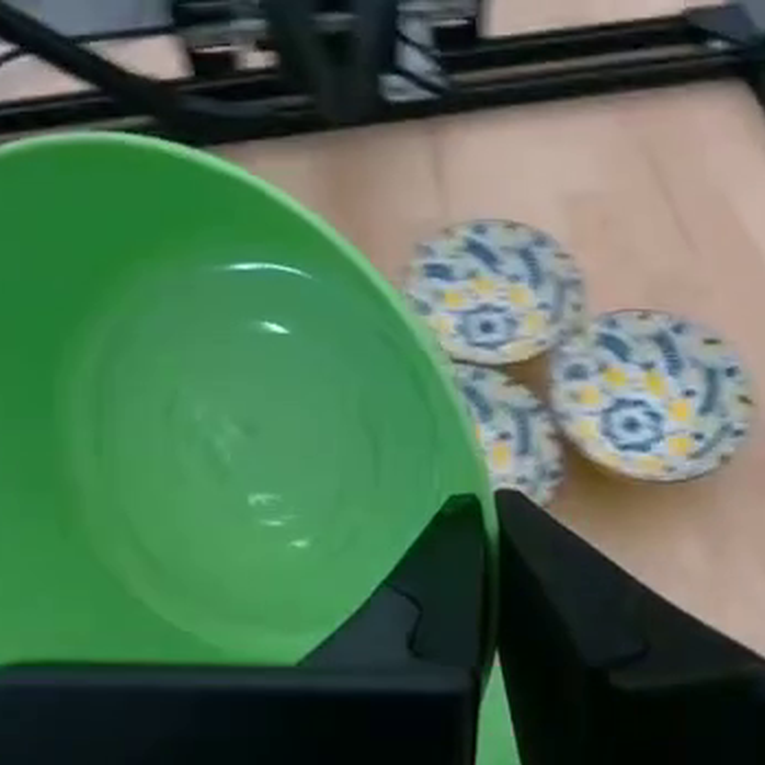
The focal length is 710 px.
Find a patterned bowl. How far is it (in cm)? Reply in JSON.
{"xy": [652, 391], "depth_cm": 48.6}
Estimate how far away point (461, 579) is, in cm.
7.5
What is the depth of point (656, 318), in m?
0.470
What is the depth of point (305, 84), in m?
0.394
